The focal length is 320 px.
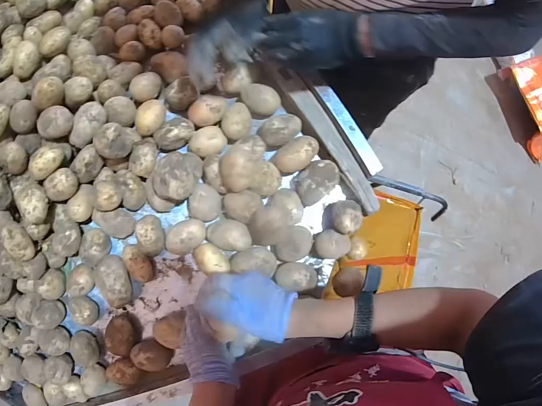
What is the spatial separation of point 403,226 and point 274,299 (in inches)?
20.17

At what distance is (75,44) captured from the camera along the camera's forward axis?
1.416ft

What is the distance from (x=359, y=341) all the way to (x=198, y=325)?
0.623 ft

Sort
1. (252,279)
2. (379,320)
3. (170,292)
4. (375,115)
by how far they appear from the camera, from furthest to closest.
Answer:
(375,115)
(170,292)
(252,279)
(379,320)

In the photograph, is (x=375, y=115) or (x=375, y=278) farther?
(x=375, y=115)

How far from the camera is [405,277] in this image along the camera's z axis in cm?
56.9

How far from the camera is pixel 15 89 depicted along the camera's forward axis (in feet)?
1.148

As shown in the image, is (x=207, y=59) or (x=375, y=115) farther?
(x=375, y=115)

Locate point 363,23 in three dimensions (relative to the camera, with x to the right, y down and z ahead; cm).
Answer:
(12.3, -24.2, 36.7)

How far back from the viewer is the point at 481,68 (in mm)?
1652

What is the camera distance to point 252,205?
1.533ft

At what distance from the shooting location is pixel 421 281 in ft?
4.340

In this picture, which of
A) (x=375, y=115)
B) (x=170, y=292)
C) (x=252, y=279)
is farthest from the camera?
(x=375, y=115)

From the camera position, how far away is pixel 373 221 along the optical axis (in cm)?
77.1

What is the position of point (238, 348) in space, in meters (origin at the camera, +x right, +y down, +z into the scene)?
(-0.041, 0.183, 0.375)

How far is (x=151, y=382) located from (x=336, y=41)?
57.4 cm

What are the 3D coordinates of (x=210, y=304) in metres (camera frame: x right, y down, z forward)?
(-0.065, 0.109, 0.328)

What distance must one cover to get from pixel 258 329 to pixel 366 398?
141 millimetres

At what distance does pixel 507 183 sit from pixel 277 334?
72.43 inches

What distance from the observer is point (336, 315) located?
330mm

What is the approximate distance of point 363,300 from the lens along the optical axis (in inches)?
12.97

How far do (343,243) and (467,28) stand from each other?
35.8cm
